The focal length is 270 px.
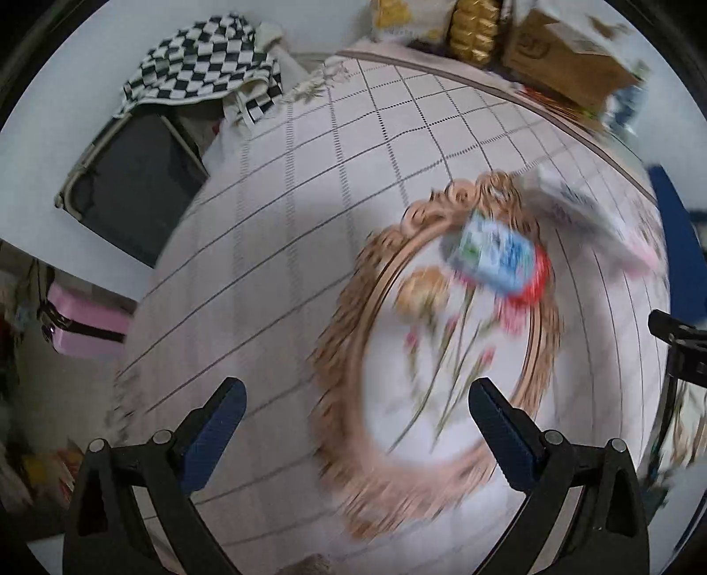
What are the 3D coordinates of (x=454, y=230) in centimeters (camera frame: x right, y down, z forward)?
(9.6, -6.9, 24.8)

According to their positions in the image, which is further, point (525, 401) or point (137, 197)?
point (137, 197)

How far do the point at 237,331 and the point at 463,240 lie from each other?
224 mm

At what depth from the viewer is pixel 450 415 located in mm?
211

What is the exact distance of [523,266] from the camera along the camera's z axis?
0.221m

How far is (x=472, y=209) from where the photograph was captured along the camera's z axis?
253mm

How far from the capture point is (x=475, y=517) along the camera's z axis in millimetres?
185

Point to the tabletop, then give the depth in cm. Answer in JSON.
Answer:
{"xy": [274, 274], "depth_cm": 23.9}

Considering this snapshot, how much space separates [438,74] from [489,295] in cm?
37.3

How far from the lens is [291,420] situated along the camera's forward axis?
8.32 inches

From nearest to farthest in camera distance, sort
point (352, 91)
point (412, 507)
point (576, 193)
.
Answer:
point (412, 507)
point (576, 193)
point (352, 91)

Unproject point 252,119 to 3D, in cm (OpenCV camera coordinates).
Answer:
(-26.2, -46.0, 53.8)

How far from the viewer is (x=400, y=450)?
205 mm

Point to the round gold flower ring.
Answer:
[349,336]

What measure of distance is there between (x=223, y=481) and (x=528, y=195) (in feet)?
1.484

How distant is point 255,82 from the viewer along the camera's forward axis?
0.487 m

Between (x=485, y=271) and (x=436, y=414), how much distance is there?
0.136 meters

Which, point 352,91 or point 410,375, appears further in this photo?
point 352,91

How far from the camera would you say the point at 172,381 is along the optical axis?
0.216 metres
